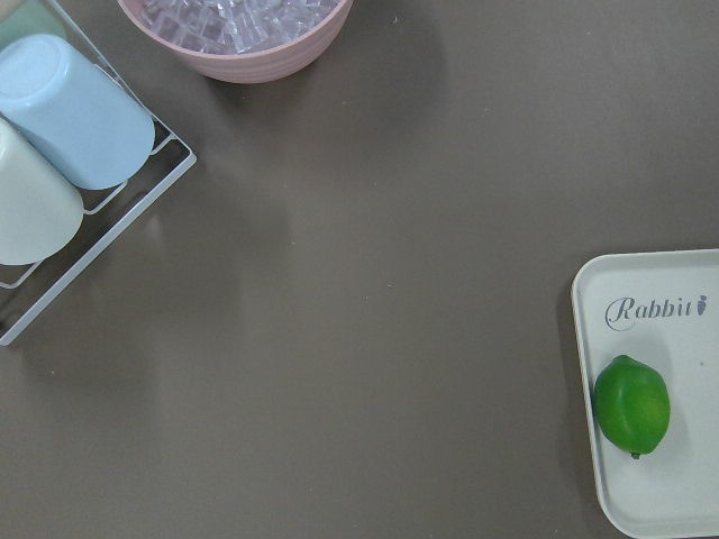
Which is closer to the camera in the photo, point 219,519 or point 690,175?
point 219,519

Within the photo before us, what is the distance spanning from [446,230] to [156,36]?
0.886 feet

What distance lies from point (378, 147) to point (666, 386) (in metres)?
0.31

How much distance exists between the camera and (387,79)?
0.47 metres

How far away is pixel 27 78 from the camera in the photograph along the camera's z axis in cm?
30.4

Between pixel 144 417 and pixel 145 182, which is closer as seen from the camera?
pixel 144 417

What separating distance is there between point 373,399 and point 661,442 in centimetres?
23.1

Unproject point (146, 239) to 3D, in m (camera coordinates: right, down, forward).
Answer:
(-0.182, -0.028, 0.445)

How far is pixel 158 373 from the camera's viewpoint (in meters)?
0.42

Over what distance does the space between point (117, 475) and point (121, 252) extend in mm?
180

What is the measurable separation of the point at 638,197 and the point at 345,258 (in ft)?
0.86

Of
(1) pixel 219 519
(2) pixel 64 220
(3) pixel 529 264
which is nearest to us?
(2) pixel 64 220

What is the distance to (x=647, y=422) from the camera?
1.221ft

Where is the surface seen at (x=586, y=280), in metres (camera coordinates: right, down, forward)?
(0.190, 0.006, 0.438)

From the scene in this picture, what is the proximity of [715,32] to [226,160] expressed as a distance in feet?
1.54

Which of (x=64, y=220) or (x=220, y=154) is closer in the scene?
(x=64, y=220)

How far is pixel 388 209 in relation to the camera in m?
0.45

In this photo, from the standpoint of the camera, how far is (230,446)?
1.356ft

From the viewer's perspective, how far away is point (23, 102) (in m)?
0.30

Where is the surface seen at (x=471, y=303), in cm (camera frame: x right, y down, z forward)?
(9.3, 2.6, 43.6)

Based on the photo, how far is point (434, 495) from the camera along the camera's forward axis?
407 mm

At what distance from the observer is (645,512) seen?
0.40m

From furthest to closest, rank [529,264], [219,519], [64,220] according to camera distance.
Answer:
[529,264]
[219,519]
[64,220]
